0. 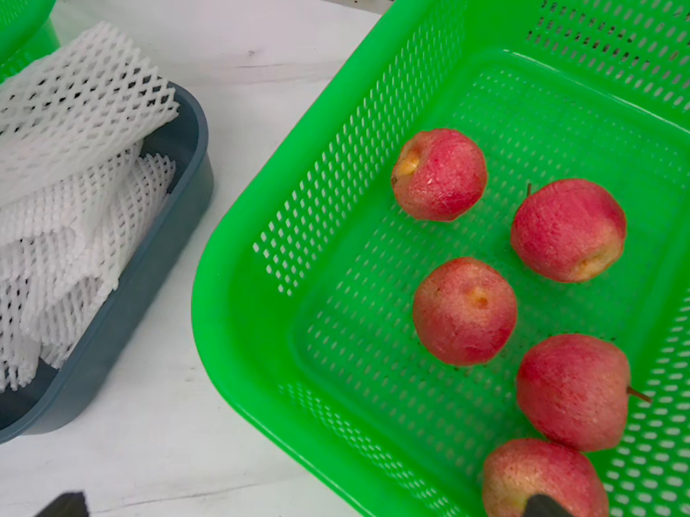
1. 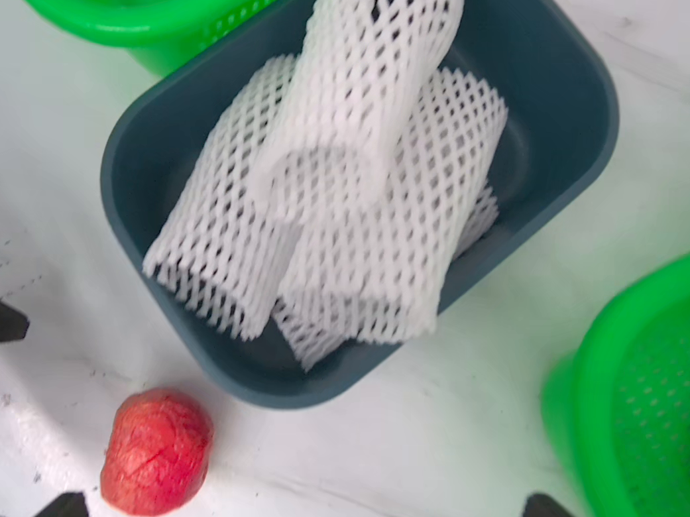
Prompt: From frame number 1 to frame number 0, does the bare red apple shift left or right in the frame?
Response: right

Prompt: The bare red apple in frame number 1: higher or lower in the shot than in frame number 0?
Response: lower

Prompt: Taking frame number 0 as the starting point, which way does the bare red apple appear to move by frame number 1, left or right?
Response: left

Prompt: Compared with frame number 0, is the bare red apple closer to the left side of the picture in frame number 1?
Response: yes

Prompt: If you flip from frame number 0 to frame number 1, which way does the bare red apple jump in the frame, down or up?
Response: down

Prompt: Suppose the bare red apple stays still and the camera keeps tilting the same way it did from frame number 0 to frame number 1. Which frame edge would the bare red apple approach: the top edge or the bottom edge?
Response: the bottom edge

